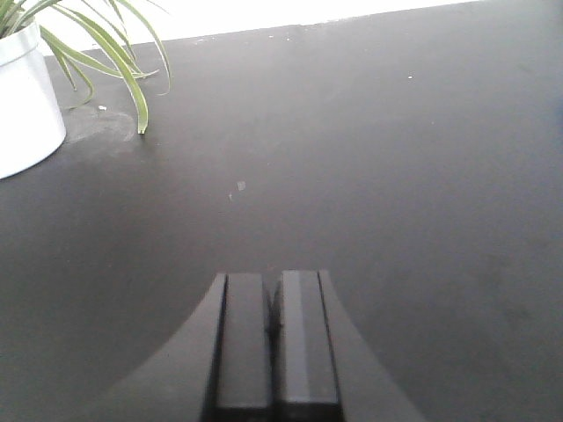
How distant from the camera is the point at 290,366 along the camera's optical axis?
0.083m

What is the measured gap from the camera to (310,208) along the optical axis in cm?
35.1

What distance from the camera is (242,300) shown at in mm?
104

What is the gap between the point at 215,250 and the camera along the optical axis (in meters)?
0.325

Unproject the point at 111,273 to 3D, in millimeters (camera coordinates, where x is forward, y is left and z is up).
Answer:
(318, 118, -60)

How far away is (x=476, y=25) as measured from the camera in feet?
2.136

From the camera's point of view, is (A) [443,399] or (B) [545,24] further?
(B) [545,24]

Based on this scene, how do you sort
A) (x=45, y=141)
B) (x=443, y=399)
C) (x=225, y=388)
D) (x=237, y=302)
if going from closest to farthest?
(x=225, y=388) → (x=237, y=302) → (x=443, y=399) → (x=45, y=141)

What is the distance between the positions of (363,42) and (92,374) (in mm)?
567

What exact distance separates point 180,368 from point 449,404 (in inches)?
7.38

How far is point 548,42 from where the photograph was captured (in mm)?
571

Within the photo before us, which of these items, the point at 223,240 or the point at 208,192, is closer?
the point at 223,240

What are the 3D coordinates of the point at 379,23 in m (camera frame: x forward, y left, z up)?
(0.708, -0.174, 0.275)

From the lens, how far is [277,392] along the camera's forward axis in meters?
0.079

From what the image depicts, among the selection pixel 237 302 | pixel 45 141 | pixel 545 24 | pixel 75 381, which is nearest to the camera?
pixel 237 302

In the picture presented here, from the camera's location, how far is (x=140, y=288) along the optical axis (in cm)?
30.2

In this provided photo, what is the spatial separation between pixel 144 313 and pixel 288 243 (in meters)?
0.111

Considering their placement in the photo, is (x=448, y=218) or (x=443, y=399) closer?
(x=443, y=399)

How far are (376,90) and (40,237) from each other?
1.255ft

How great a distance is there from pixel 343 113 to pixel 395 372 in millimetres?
302

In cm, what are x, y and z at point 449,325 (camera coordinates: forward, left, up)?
(25.3, -10.3, -7.7)

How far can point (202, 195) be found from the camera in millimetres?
384

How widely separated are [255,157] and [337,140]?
0.273 feet
